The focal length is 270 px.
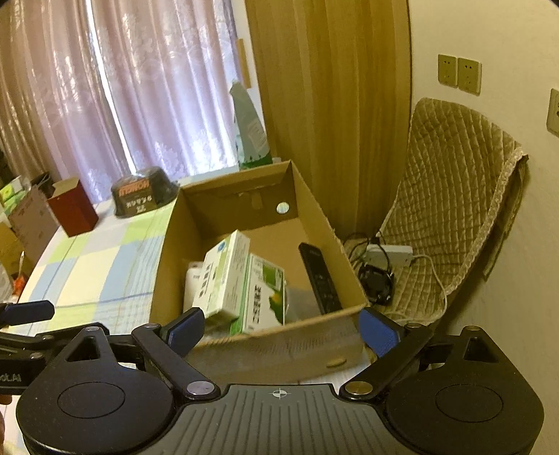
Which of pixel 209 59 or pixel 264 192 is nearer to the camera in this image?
pixel 264 192

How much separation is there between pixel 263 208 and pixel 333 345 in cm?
33.1

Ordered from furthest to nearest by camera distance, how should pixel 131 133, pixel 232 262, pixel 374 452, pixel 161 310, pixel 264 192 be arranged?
pixel 131 133
pixel 264 192
pixel 232 262
pixel 161 310
pixel 374 452

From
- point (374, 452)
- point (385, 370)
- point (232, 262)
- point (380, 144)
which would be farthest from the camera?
point (380, 144)

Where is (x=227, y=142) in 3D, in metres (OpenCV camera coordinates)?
(-0.318, -0.523, 1.591)

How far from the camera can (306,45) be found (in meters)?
0.635

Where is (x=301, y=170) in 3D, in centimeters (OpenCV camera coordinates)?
(7.1, -18.9, 87.4)

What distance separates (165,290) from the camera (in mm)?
302

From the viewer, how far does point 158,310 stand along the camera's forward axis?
0.267 metres

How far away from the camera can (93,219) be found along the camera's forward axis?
0.669 m

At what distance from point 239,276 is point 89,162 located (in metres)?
1.712

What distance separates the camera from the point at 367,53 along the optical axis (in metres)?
0.664

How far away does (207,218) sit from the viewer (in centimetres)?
51.6

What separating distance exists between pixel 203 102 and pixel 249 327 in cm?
147.8

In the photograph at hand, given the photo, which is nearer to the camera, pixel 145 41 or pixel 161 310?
pixel 161 310

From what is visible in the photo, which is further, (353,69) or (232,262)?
(353,69)

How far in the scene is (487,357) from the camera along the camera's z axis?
61 mm

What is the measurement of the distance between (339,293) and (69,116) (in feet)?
6.030

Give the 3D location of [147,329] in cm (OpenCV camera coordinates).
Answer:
(-4.7, 3.5, 8.2)

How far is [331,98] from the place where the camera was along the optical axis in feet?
2.436

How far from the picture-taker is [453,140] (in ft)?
1.846

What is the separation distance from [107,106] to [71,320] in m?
1.403

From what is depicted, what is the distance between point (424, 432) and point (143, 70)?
1.734m
